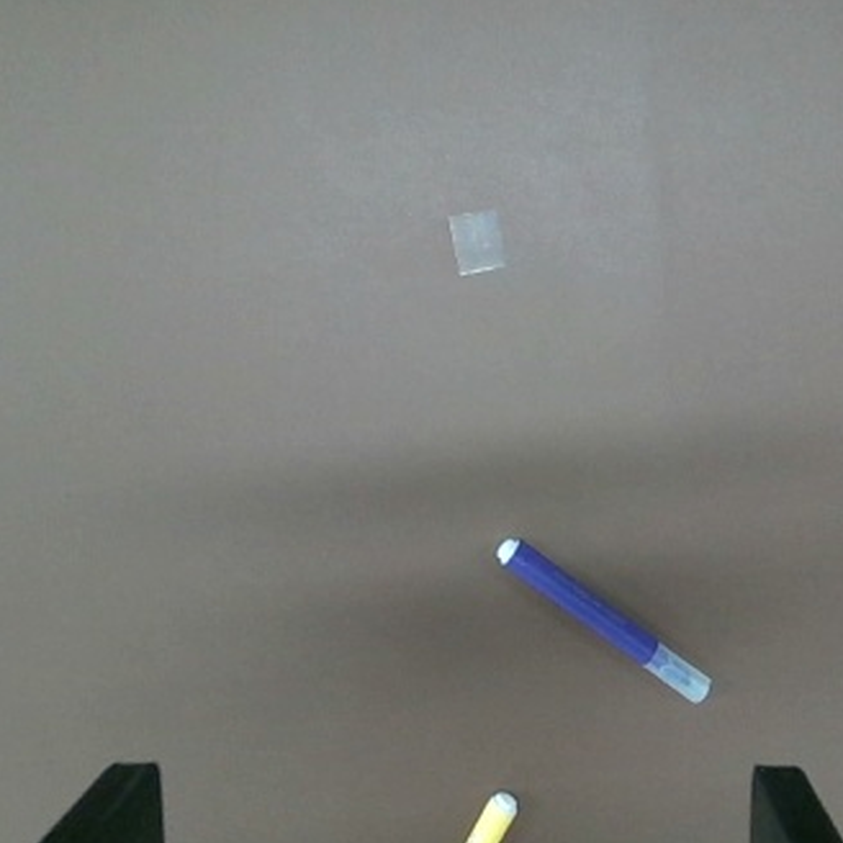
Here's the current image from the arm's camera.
Q1. vertical offset, wrist-cam image, gripper line to the yellow pen located at [494, 823]
No need to be exact. Don't use digits.
A1. Down nineteen centimetres.

Q2. how far to the purple pen located at [517, 553] from the fingertips
No need to be exact. Don't use digits.
A2. Thirty-five centimetres.

Q3. Along the approach axis only, how far from the fingertips to the yellow pen located at [494, 823]? No need to be exact. Don't use digits.
A3. Thirty-five centimetres.

